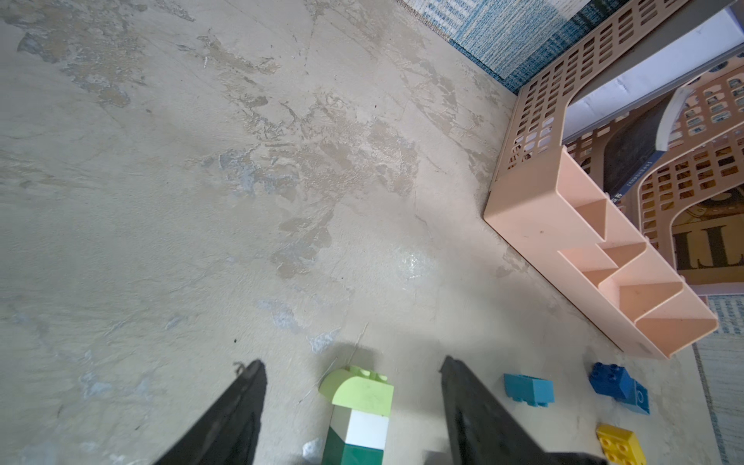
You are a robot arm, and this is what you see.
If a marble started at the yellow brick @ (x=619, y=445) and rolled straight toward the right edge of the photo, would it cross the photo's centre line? no
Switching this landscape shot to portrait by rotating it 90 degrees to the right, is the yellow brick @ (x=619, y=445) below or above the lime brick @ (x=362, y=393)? below
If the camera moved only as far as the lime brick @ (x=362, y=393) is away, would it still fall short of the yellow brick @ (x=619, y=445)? yes
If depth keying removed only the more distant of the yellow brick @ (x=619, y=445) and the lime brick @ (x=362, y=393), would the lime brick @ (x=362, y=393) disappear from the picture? no
